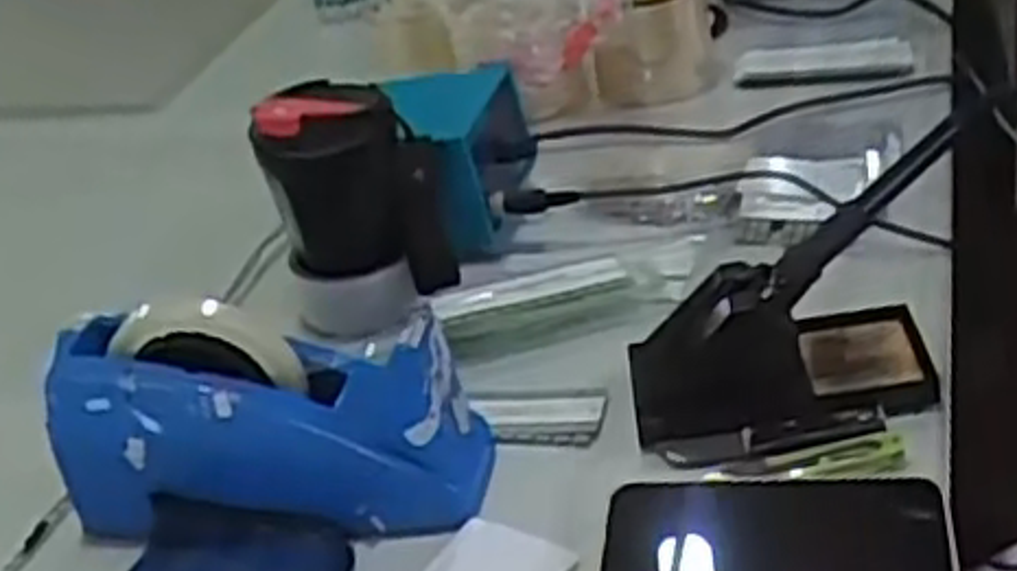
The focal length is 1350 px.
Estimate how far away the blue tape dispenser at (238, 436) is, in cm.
69.0
